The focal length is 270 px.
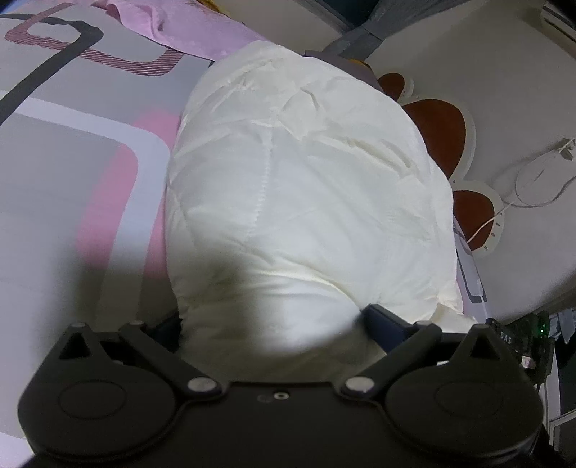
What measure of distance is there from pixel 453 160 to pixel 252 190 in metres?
1.38

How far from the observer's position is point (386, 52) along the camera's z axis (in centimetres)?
139.4

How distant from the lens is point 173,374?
0.06m

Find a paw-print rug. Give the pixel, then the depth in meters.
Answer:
(442, 122), 1.162 meters

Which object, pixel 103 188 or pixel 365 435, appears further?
pixel 103 188

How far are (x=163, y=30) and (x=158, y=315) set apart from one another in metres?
0.41

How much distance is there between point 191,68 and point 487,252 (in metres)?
1.24

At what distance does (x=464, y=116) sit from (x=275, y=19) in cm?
123.2

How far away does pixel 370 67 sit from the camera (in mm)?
1460

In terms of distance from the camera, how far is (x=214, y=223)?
12.2 centimetres

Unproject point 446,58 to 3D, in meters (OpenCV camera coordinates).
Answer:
(1.101, -1.232, 1.194)

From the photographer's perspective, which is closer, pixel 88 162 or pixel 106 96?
pixel 88 162

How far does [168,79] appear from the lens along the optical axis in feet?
0.77

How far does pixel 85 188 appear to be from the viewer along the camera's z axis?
138mm

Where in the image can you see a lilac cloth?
[187, 32]

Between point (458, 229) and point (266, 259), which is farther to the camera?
point (458, 229)

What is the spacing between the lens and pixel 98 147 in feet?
0.51

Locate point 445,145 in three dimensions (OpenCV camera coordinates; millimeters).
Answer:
(865, -512, 1144)

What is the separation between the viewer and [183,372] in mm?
64

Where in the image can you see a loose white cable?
(490, 220)
